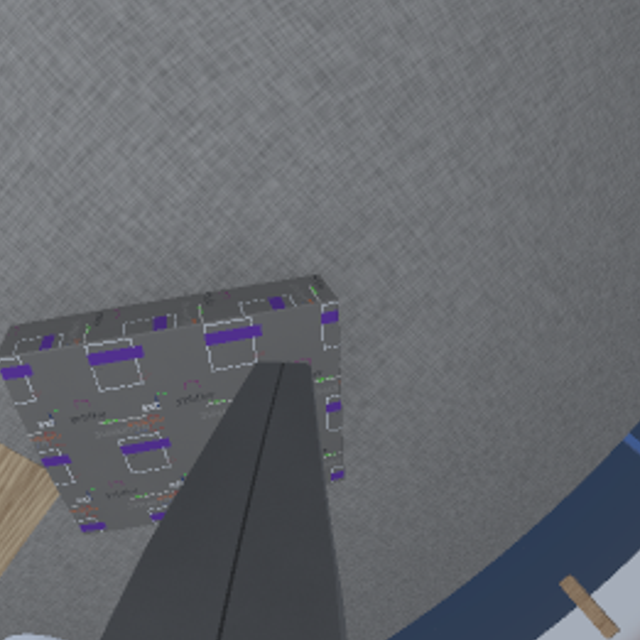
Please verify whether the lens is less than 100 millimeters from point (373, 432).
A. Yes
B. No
B
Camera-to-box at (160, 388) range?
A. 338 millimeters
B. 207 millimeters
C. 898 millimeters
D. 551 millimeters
B
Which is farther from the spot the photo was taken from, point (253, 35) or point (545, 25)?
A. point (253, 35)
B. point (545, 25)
B
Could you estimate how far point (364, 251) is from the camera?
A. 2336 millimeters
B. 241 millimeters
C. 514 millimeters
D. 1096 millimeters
B
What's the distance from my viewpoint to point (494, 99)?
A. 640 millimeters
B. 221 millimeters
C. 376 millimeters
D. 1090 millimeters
B
